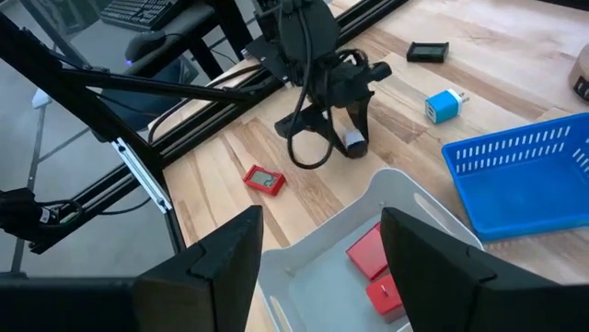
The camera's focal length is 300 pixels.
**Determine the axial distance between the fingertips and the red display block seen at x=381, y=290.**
129mm

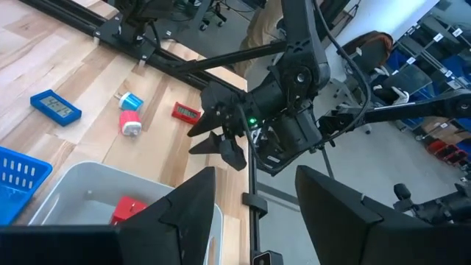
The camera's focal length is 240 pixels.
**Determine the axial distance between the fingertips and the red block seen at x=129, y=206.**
149mm

